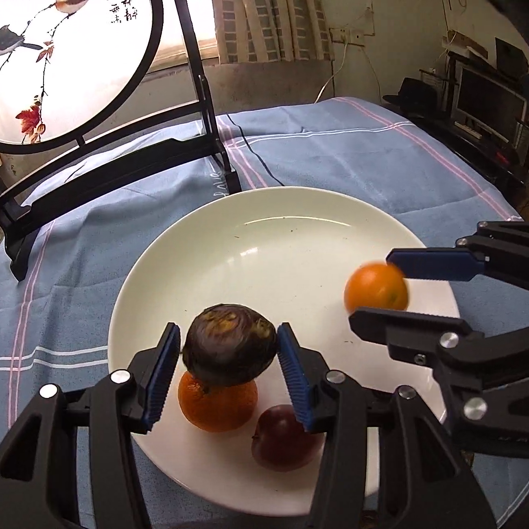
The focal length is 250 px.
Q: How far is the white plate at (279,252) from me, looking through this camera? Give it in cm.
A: 21.8 cm.
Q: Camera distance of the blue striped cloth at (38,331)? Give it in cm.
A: 20.7 cm.
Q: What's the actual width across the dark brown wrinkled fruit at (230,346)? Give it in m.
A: 0.040 m.
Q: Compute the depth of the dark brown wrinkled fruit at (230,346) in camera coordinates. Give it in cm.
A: 9.7 cm.
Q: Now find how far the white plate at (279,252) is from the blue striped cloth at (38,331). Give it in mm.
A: 264 mm.
